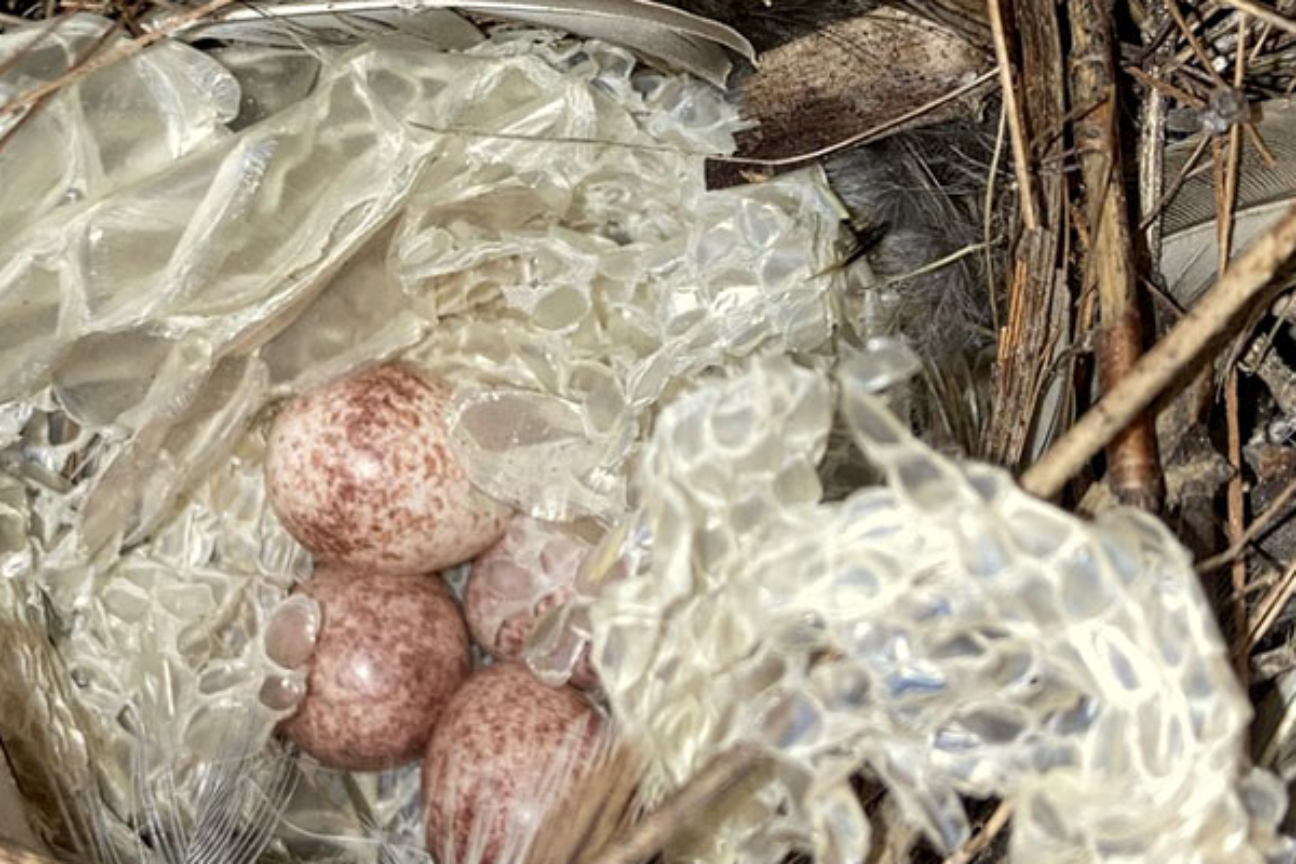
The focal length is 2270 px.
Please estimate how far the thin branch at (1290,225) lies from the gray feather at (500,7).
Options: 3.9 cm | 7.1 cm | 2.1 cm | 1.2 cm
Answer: 7.1 cm
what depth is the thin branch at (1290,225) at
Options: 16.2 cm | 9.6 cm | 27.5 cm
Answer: 16.2 cm
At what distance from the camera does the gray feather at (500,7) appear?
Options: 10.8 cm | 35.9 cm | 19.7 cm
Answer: 19.7 cm
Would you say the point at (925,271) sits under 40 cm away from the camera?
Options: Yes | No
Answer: Yes
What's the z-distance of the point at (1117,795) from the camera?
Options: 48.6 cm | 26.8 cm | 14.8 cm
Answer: 14.8 cm
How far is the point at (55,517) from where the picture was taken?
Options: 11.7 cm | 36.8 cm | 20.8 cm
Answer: 20.8 cm
